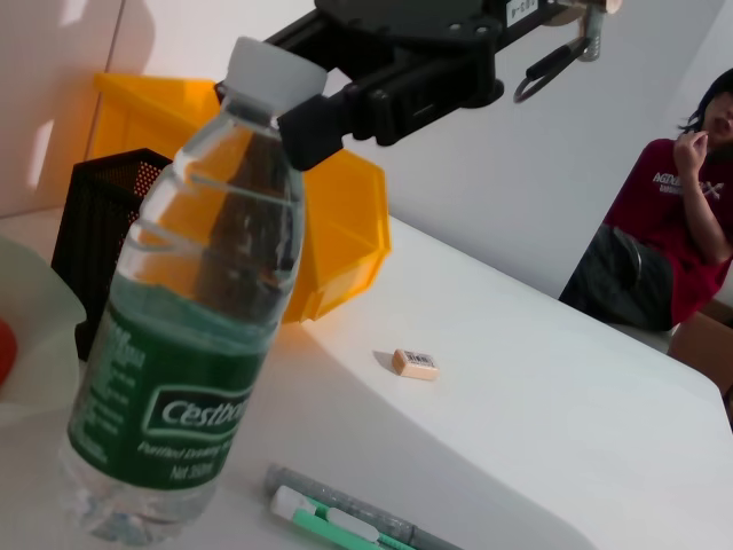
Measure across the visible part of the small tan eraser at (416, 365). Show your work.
Real size ≈ 3.4 cm
Edges: (393, 361), (437, 369)
Size in pixels = √((437 - 393)² + (369 - 361)²) = 45 px
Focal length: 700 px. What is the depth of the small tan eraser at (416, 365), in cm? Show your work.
Distance from the camera = focal length · real size / size in pixels = 700 · 3.4 / 45 = 52.9 cm
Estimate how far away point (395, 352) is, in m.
0.538
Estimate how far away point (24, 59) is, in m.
0.456
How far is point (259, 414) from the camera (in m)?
0.418
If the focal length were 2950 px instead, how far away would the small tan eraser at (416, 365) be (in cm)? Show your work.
Distance from the camera = focal length · real size / size in pixels = 2950 · 3.4 / 45 = 222.9 cm
